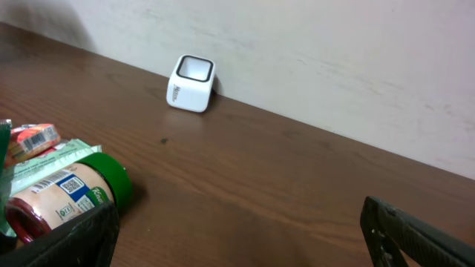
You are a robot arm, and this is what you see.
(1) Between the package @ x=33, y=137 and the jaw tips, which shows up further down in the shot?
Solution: The jaw tips are further down in the shot.
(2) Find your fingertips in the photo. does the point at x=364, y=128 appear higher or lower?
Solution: The point at x=364, y=128 is higher in the photo.
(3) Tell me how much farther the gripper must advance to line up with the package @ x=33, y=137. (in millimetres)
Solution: Roughly 190 millimetres ahead of the tips.
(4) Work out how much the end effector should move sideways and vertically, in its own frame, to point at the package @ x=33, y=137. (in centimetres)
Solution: To center the package @ x=33, y=137 on the tool axis, the gripper moves 24.9 centimetres to the left and 5.6 centimetres down.
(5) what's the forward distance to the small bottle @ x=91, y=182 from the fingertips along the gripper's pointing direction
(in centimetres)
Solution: Roughly 11.0 centimetres ahead of the tips.
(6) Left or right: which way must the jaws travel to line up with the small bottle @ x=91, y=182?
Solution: The answer is left.
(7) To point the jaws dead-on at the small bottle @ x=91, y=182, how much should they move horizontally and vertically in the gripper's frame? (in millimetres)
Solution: Go 135 millimetres to the left and 64 millimetres down.
